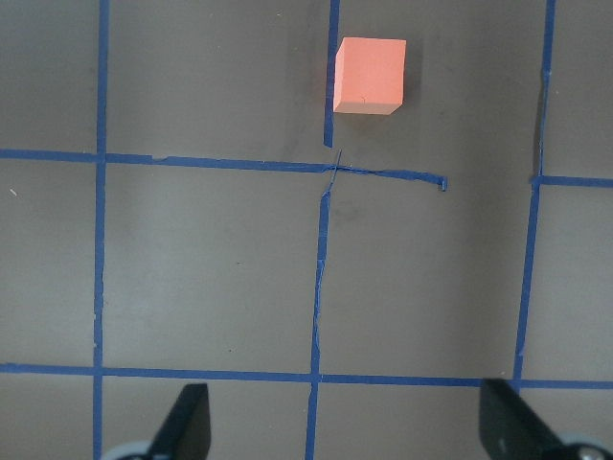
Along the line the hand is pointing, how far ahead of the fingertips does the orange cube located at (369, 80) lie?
About 28.5 cm.
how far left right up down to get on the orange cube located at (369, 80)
Shift 4.4 cm right and 17.3 cm up.
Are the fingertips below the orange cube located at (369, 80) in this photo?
Yes.
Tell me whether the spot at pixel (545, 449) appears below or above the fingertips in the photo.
The spot at pixel (545, 449) appears below the fingertips in the photo.
